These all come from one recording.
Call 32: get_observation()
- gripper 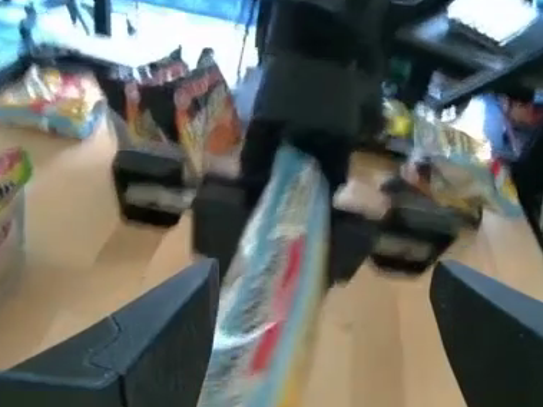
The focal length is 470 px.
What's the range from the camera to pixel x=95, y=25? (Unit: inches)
84.0in
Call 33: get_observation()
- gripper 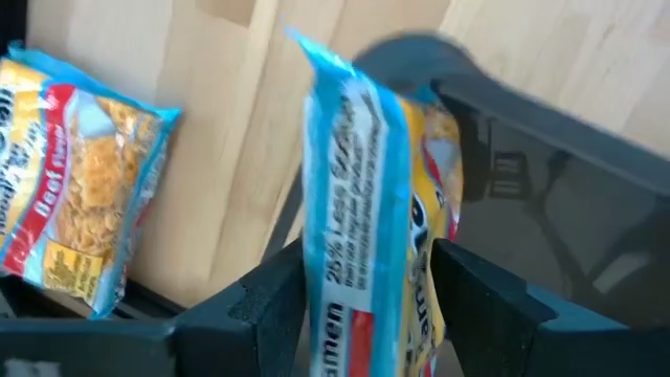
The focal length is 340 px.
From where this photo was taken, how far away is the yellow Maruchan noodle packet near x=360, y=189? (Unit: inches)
3.0in
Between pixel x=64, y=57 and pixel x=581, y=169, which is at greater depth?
pixel x=64, y=57
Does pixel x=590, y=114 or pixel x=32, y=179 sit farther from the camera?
pixel x=32, y=179
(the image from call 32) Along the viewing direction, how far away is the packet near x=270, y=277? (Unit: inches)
7.2in
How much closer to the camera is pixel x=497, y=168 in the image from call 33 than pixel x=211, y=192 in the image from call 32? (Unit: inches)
2.8in
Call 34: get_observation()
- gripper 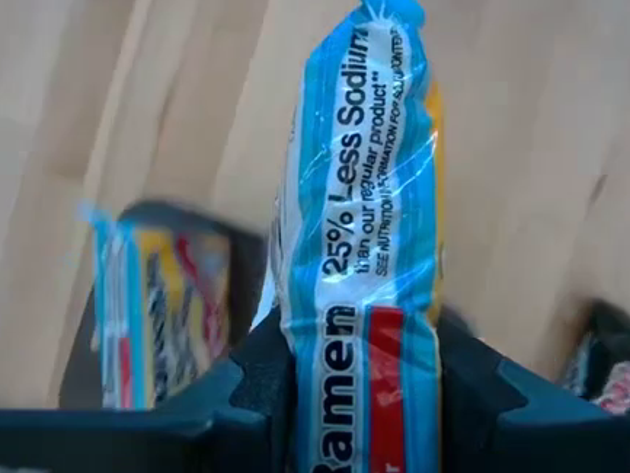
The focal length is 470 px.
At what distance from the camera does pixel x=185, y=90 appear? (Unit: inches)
12.8in
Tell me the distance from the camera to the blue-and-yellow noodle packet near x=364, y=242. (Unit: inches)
3.0in
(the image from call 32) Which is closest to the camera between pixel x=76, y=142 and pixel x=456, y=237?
pixel x=456, y=237
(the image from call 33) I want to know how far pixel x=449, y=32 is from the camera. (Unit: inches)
6.4in
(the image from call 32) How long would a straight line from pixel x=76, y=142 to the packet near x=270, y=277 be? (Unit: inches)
17.9in
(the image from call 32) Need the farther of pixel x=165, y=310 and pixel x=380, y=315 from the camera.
pixel x=380, y=315
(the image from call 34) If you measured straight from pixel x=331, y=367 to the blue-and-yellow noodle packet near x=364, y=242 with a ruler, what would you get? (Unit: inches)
0.8in
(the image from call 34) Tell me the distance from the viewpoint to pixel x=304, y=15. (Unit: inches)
12.4in
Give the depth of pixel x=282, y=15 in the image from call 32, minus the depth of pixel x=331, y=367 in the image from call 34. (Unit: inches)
6.7in
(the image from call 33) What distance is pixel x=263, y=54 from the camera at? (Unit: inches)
7.3in
